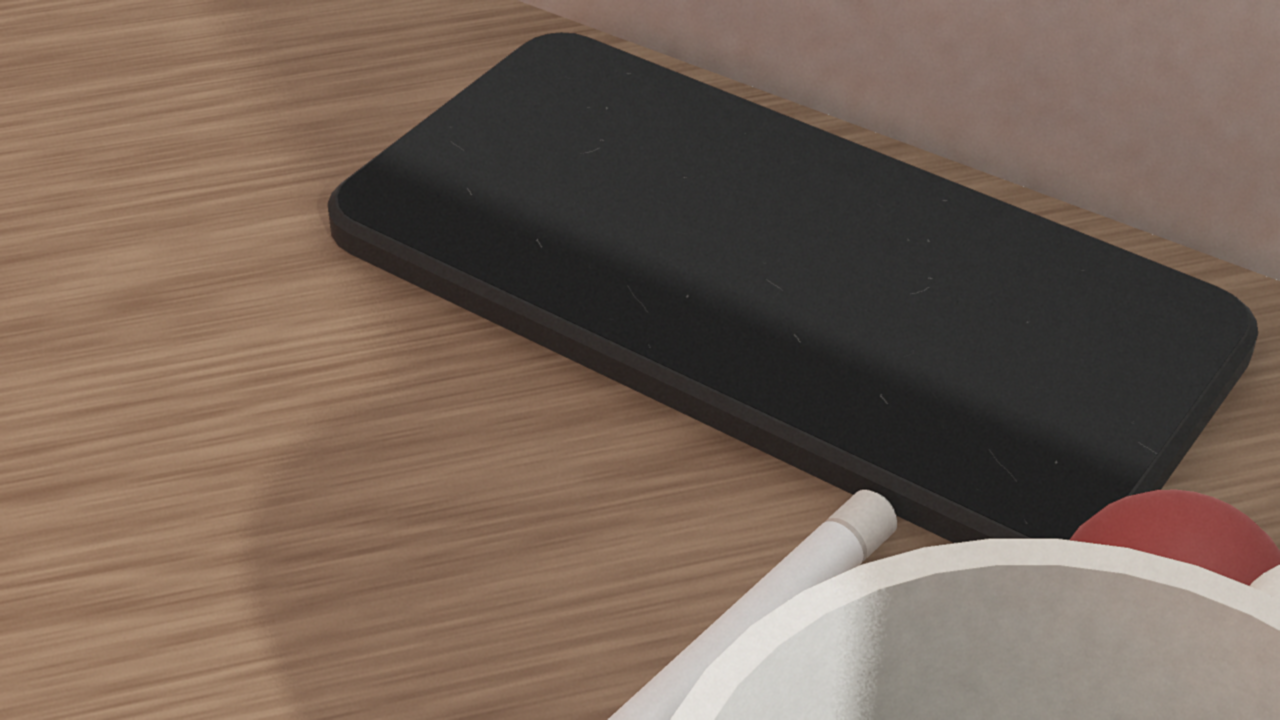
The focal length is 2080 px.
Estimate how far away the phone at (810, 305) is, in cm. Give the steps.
True size ≈ 15.5 cm
Edge pixels: (396, 141), (1185, 454)
Size in the image = sqrt((1185 - 396)^2 + (454 - 141)^2) = 849 px
Depth = focal length * true size / size in the image = 2080 * 15.5 / 849 = 38.0 cm
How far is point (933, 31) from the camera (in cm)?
38.5
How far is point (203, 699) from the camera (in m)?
0.30
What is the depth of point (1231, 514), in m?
0.29
